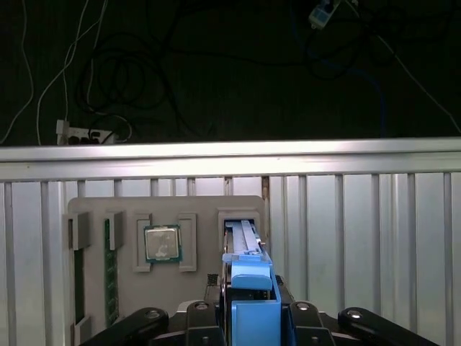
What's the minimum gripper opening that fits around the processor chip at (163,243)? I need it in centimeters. I'd say 3.7 cm.
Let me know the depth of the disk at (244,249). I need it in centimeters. Its depth is about 17.7 cm.
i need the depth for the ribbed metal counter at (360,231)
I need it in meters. Maybe 0.310 m.
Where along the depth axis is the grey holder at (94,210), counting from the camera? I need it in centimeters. Close to 29.8 cm.
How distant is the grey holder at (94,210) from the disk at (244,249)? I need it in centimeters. It's about 19.4 cm.
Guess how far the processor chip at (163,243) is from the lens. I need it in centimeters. I'd say 28.7 cm.
